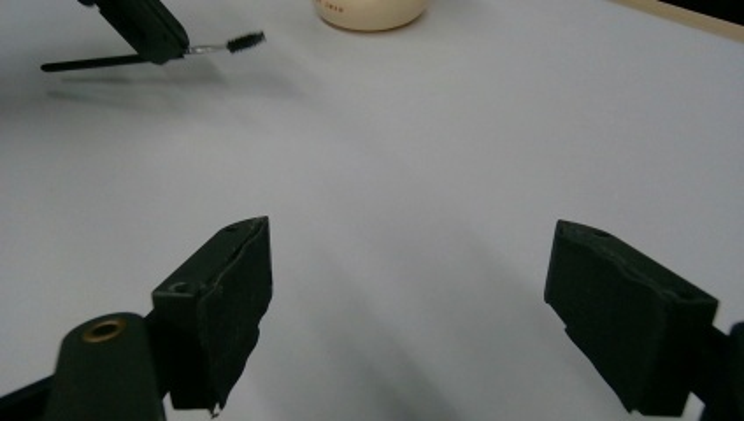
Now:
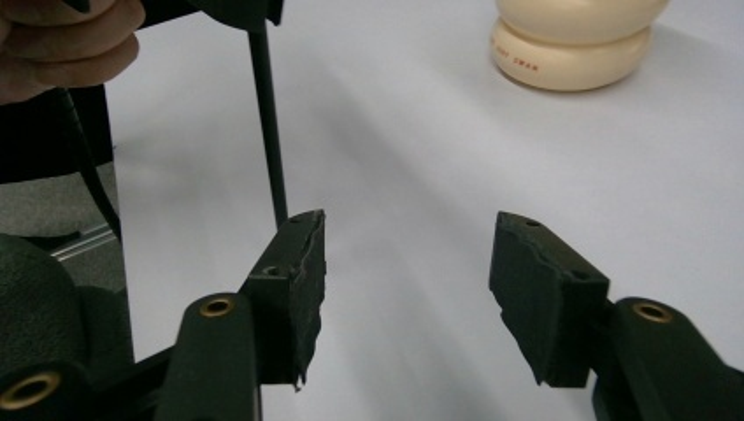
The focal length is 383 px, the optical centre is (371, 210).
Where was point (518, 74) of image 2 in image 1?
[332, 18]
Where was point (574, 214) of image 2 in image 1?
[364, 111]
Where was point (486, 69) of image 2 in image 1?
[311, 18]
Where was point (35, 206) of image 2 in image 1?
out of view
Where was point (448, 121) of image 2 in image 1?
[274, 57]
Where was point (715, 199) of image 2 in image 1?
[461, 93]
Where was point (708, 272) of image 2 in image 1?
[447, 136]
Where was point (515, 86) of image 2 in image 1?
[332, 30]
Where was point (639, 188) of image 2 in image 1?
[413, 91]
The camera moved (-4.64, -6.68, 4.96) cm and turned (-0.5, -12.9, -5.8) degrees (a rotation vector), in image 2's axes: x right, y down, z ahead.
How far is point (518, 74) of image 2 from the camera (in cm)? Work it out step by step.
In image 1: (332, 18)
Lens distortion: small
Corrected for the turn = (332, 18) rotated by (0.5, 12.9, 5.8) degrees = (439, 14)
Shift in x = 439 - 518 = -79 px
Pixels from centre = 439 - 371 = 68 px
Depth = (focal length * move right - pixels from centre * move ahead) / shift = (383 * (-4.64) - 68 * 4.96) / (-79) = (-1777.12 - 337.28) / (-79) = -2114.4 / (-79) = 26.8 cm
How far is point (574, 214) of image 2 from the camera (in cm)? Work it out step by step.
In image 1: (364, 111)
Lens distortion: small
Corrected for the turn = (364, 111) rotated by (0.5, 12.9, 5.8) degrees = (462, 109)
Shift in x = 462 - 574 = -112 px
Pixels from centre = 462 - 371 = 91 px
Depth = (focal length * move right - pixels from centre * move ahead) / shift = (383 * (-4.64) - 91 * 4.96) / (-112) = (-1777.12 - 451.36) / (-112) = -2228.48 / (-112) = 19.9 cm
